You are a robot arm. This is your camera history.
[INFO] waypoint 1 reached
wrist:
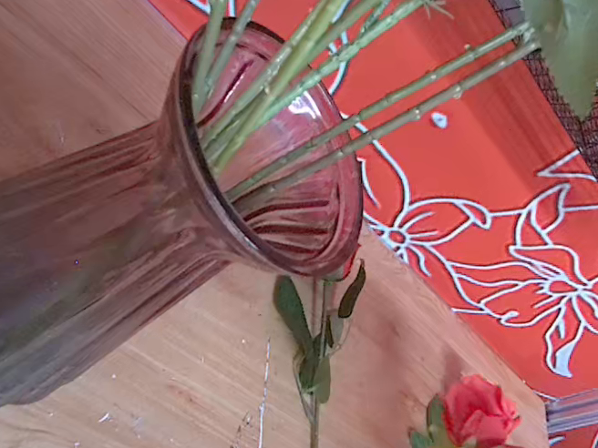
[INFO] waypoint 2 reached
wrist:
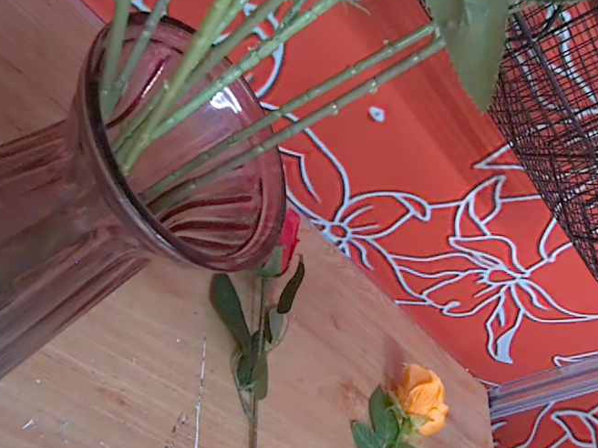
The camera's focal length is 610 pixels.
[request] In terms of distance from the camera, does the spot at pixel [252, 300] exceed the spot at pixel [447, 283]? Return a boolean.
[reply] false
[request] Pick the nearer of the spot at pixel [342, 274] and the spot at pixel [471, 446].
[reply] the spot at pixel [342, 274]
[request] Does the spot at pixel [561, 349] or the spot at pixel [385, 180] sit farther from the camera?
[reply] the spot at pixel [561, 349]
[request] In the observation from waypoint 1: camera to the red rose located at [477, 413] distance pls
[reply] 64.4 centimetres
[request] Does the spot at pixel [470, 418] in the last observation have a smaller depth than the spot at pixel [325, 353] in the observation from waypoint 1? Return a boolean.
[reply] false
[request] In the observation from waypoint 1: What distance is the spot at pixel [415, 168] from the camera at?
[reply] 65.2 centimetres
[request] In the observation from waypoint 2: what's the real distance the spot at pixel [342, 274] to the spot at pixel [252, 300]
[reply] 17.3 centimetres
